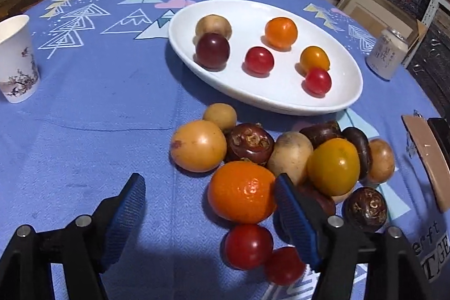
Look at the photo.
Looking at this image, is the tan round fruit seen at (199, 142) placed to the right or the left of the white plate seen at (280, 92)?
Answer:
left
Which way, up or down in the image, would the white plate seen at (280, 92) have to slide to end up at the tan round fruit seen at (199, 142)?
Answer:
down
Is the tan round fruit seen at (199, 142) too wide to fit in the gripper, which opens to 80 millimeters?
Answer:
no
The white plate seen at (280, 92) is the goal; which way does the tan round fruit seen at (199, 142) move relative to the camera: farther or closer?
Answer:
farther
